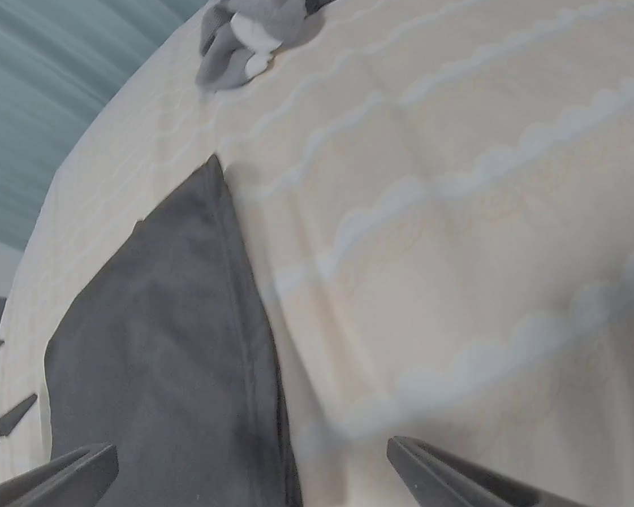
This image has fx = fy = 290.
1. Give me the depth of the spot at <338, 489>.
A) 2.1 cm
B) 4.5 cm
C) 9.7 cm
C
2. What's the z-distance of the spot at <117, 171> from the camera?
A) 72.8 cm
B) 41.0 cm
B
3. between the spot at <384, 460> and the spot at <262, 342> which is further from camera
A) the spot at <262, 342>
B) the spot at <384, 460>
A
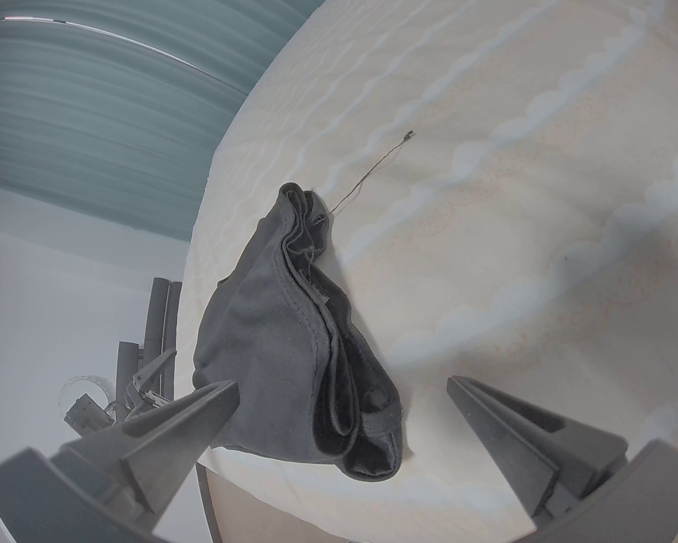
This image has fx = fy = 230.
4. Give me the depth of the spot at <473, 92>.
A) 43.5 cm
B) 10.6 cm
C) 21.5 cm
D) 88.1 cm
B
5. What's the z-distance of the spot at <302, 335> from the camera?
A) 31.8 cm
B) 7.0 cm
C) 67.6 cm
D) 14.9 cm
D
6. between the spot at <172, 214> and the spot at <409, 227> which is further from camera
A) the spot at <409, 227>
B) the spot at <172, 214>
B
